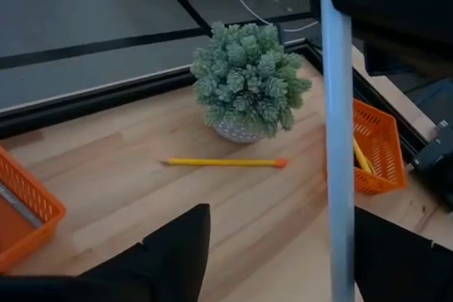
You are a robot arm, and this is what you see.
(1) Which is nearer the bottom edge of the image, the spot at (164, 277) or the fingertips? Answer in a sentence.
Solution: The spot at (164, 277) is closer to the bottom edge than the fingertips.
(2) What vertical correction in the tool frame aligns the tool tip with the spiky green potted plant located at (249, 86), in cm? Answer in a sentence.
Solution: Go 2.6 cm up.
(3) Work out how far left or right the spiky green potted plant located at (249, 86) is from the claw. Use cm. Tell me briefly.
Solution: 1.5 cm left, approximately.
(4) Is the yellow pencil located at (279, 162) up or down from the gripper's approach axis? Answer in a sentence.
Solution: Move the gripper down.
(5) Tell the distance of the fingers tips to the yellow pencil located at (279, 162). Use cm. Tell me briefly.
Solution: 33.5 cm from the fingertips.
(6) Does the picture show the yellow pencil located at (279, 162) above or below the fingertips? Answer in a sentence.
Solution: The yellow pencil located at (279, 162) appears above the fingertips in the picture.
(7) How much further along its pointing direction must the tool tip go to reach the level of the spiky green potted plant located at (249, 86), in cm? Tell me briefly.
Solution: Roughly 25.6 cm ahead of the tips.
